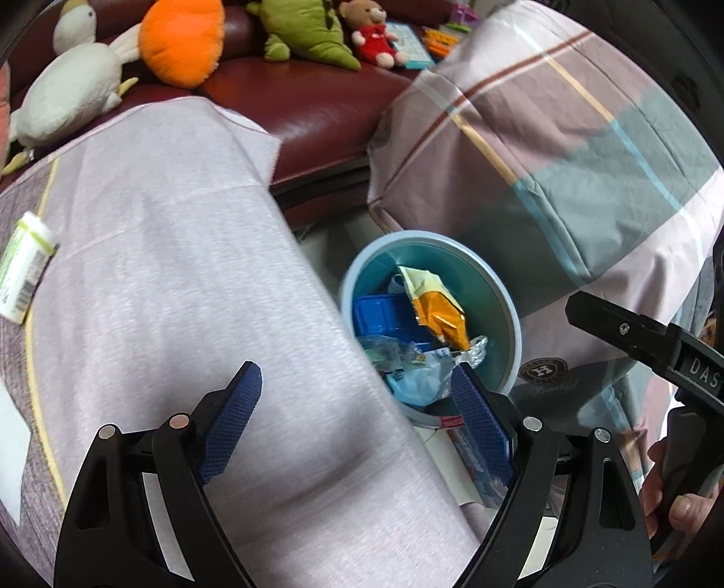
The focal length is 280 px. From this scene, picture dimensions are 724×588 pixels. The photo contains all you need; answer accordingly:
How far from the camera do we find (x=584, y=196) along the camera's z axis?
0.239 meters

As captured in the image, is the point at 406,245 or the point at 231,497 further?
the point at 406,245

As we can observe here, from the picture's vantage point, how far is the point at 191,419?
0.068m

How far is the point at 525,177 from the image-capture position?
0.899 ft

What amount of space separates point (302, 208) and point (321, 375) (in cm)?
50.8

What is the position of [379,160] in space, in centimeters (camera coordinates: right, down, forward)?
(4.7, -24.4, 46.5)

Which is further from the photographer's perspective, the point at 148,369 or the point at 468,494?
the point at 468,494

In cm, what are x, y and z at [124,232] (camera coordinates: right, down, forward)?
(-19.1, -5.2, 16.9)

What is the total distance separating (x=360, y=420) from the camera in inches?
6.34

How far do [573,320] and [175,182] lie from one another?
317 millimetres

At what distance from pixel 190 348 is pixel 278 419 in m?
0.071

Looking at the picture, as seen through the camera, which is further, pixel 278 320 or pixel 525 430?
pixel 278 320

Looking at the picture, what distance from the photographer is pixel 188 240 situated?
0.597 ft

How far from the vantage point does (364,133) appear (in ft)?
1.635

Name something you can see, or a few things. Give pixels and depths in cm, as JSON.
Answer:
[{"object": "tabletop", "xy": [181, 272], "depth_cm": 17.0}]

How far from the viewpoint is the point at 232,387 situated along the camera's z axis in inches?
3.52

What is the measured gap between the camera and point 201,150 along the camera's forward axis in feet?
0.756

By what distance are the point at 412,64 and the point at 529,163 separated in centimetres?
88.3
